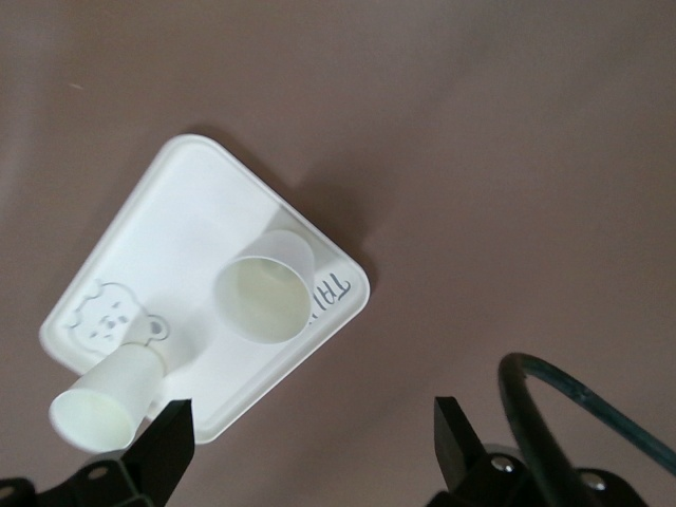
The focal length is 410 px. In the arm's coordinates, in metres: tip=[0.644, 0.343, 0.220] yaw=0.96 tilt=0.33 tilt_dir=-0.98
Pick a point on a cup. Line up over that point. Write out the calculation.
Cup: at (264, 285)
Where the gripper would land: (355, 219)
Offset right in the picture ≈ -0.088 m
Offset up in the picture ≈ -0.066 m
Picture right, in the arm's axes = (cos(yaw), sin(yaw)) = (cos(0.96), sin(0.96)) = (0.574, 0.819)
Picture up, in the arm's axes = (-sin(yaw), cos(yaw)) = (-0.819, 0.574)
Move = offset right × picture right + offset up × picture up = -0.088 × (0.574, 0.819) + (-0.066) × (-0.819, 0.574) = (0.004, -0.110) m
Target = tip + move = (0.644, 0.343) + (0.004, -0.110) = (0.648, 0.233) m
Distance to move = √(0.004² + (-0.110)²) = 0.110 m
Lined up before moving (within 0.02 m)? 0.110 ≥ 0.02, so no
